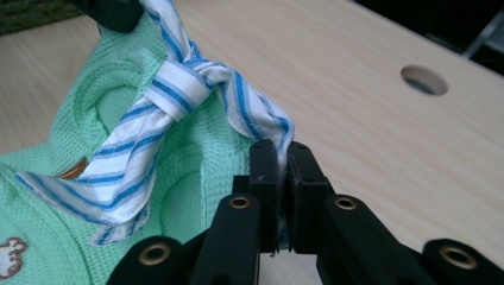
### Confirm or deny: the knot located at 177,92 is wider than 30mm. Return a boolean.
false

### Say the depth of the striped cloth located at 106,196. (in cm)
I'd say 8.9cm.

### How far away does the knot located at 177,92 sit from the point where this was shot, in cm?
Roughly 8.5cm.

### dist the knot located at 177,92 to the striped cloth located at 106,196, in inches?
About 1.7in, straight-line.

